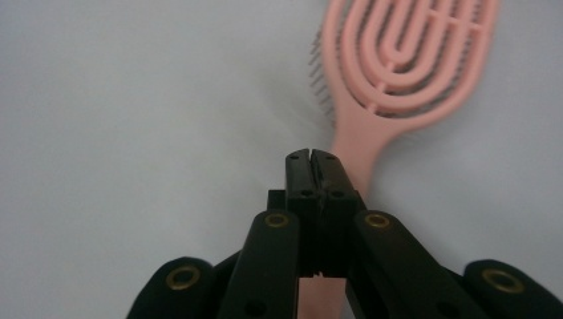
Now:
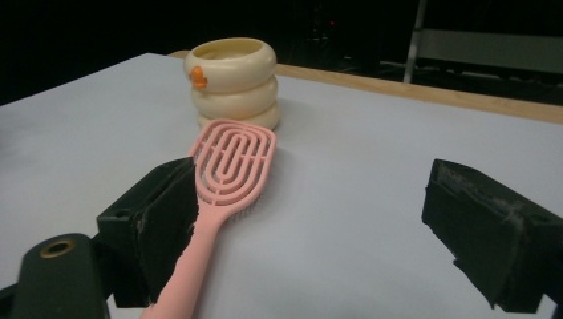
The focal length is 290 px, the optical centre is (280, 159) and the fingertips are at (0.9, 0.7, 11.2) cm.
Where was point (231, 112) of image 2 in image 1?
out of view
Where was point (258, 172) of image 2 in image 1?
[464, 56]
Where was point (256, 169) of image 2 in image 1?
[461, 50]
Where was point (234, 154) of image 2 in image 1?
[416, 8]
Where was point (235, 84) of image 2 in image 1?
out of view
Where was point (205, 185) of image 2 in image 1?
[357, 65]
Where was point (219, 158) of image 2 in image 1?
[389, 12]
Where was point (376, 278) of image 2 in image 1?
out of view
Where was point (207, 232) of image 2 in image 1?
[360, 166]
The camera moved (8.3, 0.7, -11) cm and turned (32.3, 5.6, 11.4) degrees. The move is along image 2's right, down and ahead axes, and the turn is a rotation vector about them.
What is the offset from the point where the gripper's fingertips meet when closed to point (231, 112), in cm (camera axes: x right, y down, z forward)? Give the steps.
Match in image 1: out of view, so can't triangulate
Estimated depth ≈ 31.2 cm
Right of the camera = (x − centre x) × depth ÷ focal length = (231 − 280) × 31.2 ÷ 290 = -5.3 cm
Down from the camera = (y − centre y) × depth ÷ focal length = (112 − 159) × 31.2 ÷ 290 = -5.1 cm
Offset = (right, down, depth) − fingertips = (-5.3, -5.1, 31.2) − (0.9, 0.7, 11.2) = (-6.2, -5.8, 20.0) cm
Would the fingertips close on that exact spot? no
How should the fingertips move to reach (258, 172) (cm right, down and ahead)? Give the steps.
Match in image 1: (464, 56)
Lens distortion: small
Without the rotation = (464, 56) rotated by (-32.3, -5.6, -11.4) degrees = (411, 196)
Parallax in x = 411 − 258 = 153 px
Pixels from centre = 411 − 280 = 131 px
Depth = (focal length × move right − pixels from centre × move ahead) ÷ parallax = (290 × 8.3 − 131 × (-11)) ÷ 153 = (2407 − (-1441)) ÷ 153 = 3848 ÷ 153 = 25.2 cm
Right of the camera = (x − centre x) × depth ÷ focal length = (258 − 280) × 25.2 ÷ 290 = -1.9 cm
Down from the camera = (y − centre y) × depth ÷ focal length = (172 − 159) × 25.2 ÷ 290 = 1.1 cm
Offset = (right, down, depth) − fingertips = (-1.9, 1.1, 25.2) − (0.9, 0.7, 11.2) = (-2.8, 0.4, 14.0) cm
Would the fingertips close on that exact spot? no
